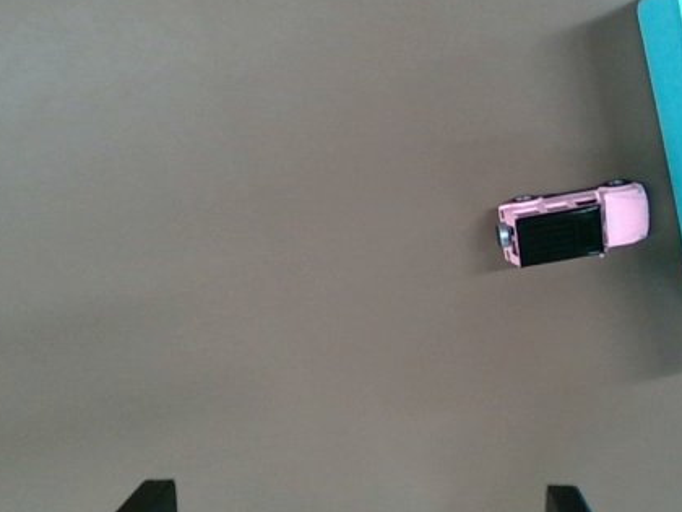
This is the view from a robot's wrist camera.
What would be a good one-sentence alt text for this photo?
A pink toy car with a black roof sits on a plain greyish surface beside a turquoise object.

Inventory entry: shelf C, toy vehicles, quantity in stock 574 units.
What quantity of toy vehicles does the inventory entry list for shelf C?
574 units

Distance of the point at (59, 8) from camera < 44 inches? Write 1 for yes and 0 for no.
1

How far back from the lens is the point at (164, 239)? Answer in inches. Tell me briefly.
I'd say 22.5 inches.

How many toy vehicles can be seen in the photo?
Just one

distance from camera to the point at (286, 316)? Answer in inches. Tell me briefly.
Depth: 23.0 inches.

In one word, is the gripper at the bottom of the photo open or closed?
Open

Find the depth of the spot at (681, 182). Answer in inches. Tell me briefly.
Its depth is about 19.4 inches.

